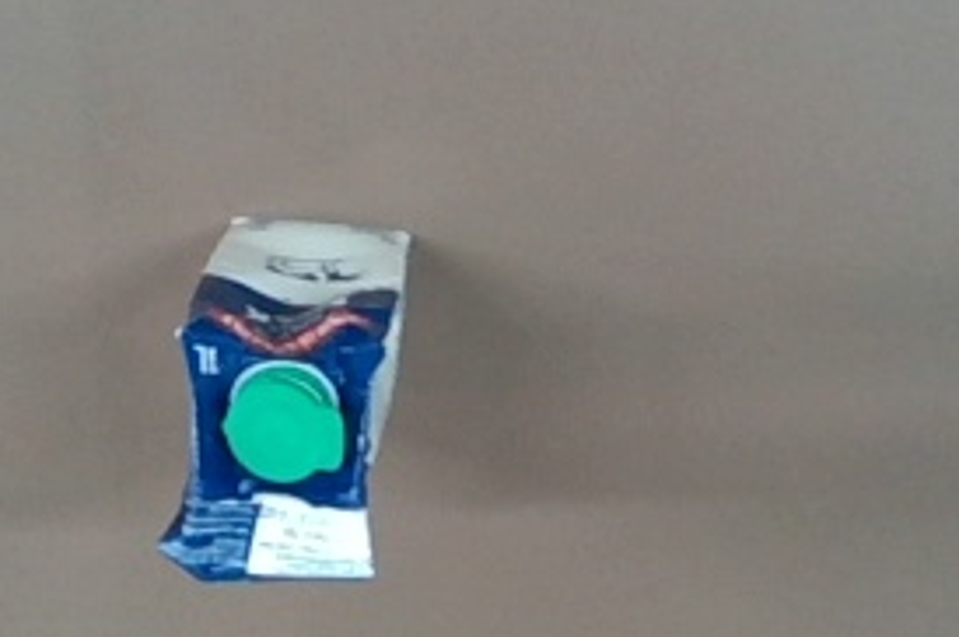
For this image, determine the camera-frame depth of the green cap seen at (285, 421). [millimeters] About 386 millimeters.
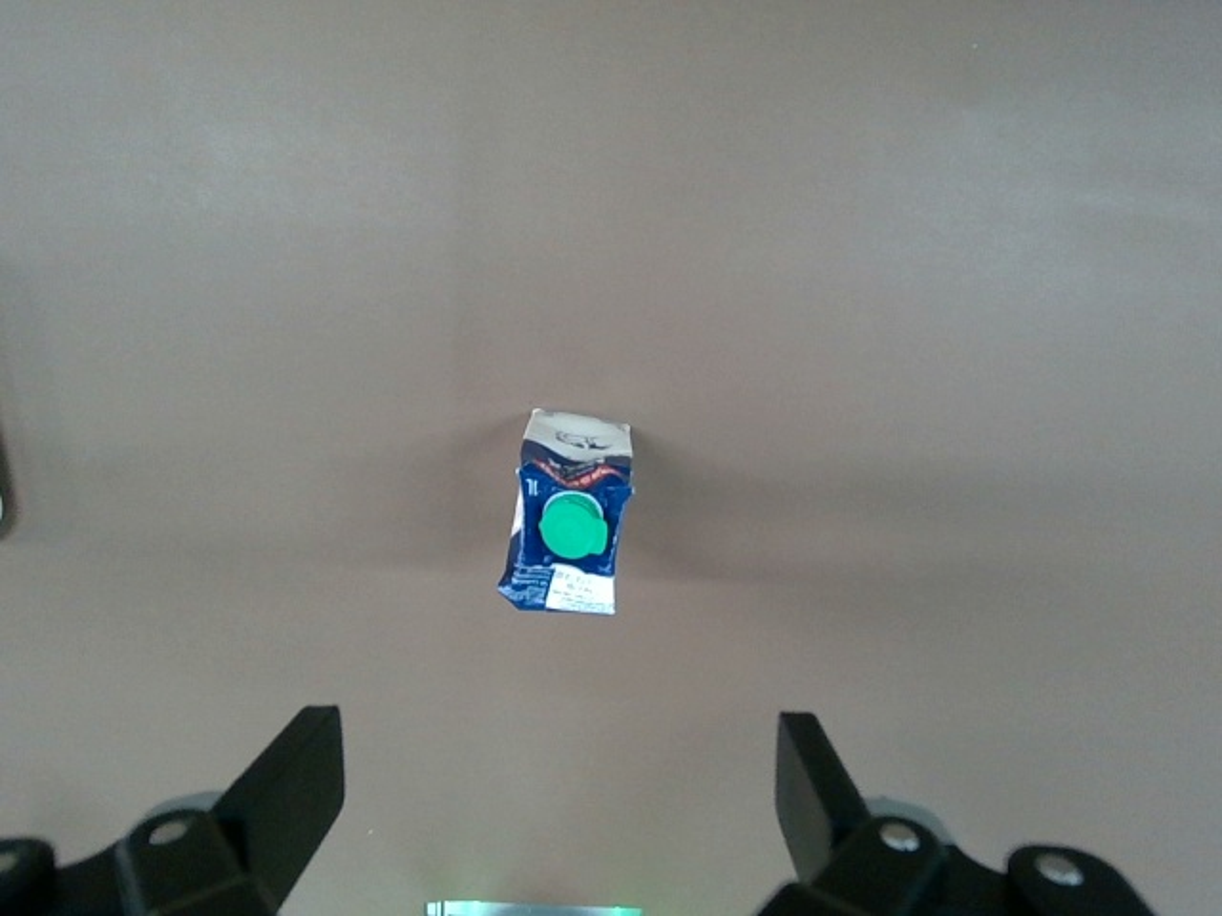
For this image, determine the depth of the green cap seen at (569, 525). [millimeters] About 381 millimeters.
